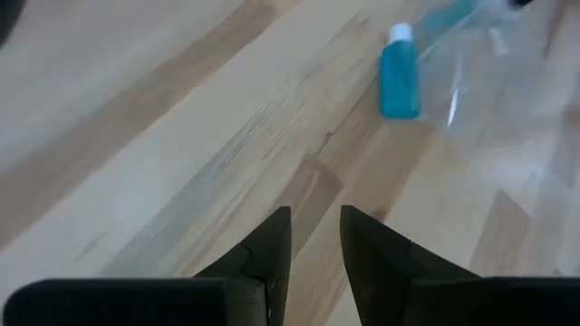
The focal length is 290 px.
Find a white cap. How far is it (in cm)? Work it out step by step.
Location: (401, 31)
Edges: (389, 33), (412, 31)
Span in pixels = √((412 - 389)² + (33 - 31)²) = 23 px
Real span ≈ 2.1 cm
Depth = focal length · real span / span in pixels = 290 · 2.1 / 23 = 26.5 cm
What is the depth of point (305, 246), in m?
0.21
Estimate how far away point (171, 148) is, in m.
0.19
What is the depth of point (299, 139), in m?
0.23
